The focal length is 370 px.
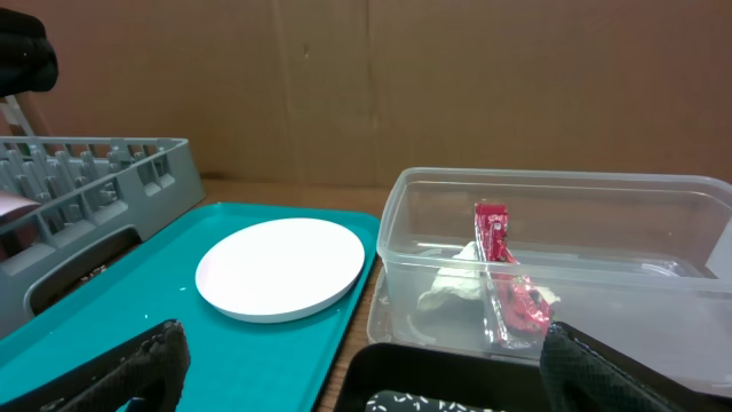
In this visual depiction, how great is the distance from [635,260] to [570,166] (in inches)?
7.36

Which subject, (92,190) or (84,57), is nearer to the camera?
(92,190)

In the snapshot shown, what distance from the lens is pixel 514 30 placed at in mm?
488

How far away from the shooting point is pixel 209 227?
0.535 meters

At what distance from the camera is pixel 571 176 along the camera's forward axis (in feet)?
1.278

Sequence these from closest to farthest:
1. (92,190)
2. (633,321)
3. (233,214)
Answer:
(633,321), (92,190), (233,214)

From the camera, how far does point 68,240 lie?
41.5 centimetres

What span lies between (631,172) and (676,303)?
0.354 metres

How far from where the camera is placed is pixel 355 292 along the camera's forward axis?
0.373m

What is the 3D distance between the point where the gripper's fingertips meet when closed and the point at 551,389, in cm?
4.8

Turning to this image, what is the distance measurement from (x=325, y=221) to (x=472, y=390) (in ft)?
0.914

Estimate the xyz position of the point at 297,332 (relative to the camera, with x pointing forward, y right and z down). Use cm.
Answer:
(34.2, -6.0, 11.8)

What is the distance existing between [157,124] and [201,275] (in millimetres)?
447

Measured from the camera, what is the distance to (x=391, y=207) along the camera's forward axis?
1.111ft

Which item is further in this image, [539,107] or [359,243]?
[539,107]

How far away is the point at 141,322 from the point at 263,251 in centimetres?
14.4

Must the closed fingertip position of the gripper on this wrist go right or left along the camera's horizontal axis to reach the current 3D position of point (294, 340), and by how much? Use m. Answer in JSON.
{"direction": "left", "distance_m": 0.061}

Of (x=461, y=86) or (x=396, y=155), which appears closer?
(x=461, y=86)

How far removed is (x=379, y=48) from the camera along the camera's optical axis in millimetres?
542

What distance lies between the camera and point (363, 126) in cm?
60.2

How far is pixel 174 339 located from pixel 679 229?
1.566ft

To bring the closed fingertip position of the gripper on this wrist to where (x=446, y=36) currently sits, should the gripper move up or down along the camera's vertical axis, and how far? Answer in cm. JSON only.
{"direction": "up", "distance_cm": 26.8}

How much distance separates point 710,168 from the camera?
19.70 inches

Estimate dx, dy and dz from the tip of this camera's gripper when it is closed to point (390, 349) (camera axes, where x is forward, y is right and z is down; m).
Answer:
(0.174, 0.020, 0.070)

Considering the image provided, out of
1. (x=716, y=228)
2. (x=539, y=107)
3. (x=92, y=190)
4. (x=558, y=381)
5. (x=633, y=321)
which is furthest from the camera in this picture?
(x=539, y=107)

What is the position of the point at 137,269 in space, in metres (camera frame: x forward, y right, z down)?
(0.448, -0.273, 0.079)

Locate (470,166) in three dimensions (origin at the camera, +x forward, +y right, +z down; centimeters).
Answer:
(58.6, 17.1, -6.0)
